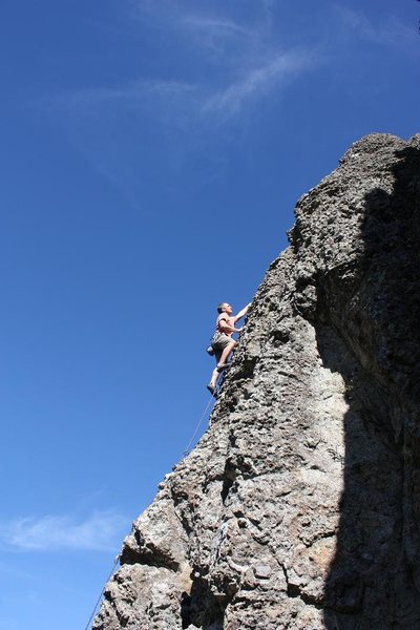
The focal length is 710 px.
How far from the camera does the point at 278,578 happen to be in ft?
26.0

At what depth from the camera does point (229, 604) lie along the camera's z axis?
313 inches

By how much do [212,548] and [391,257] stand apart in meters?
4.39

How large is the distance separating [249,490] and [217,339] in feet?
20.7

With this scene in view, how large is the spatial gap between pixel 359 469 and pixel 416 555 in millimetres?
1363

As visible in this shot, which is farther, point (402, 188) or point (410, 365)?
point (402, 188)

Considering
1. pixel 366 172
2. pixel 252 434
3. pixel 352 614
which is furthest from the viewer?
pixel 366 172

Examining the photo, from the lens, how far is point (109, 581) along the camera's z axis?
10148 millimetres

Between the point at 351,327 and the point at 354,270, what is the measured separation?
793 millimetres

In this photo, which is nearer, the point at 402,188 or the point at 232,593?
the point at 232,593

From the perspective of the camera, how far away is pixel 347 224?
417 inches

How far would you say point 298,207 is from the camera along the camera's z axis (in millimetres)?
12516

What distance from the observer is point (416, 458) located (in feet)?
25.6

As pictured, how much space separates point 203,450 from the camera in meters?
10.9

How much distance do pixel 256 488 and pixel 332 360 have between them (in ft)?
7.43

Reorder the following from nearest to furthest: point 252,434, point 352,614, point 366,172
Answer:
1. point 352,614
2. point 252,434
3. point 366,172

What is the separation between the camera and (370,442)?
29.4 ft

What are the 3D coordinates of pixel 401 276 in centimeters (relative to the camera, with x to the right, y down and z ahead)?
(245, -49, 912)

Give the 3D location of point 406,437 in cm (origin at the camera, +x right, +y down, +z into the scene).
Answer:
(219, 136, 795)

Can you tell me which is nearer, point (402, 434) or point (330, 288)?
point (402, 434)

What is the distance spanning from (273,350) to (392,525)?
309 centimetres

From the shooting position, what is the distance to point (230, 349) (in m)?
14.5

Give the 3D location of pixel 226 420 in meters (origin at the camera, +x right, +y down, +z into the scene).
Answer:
(0.25, 1.63, 11.05)
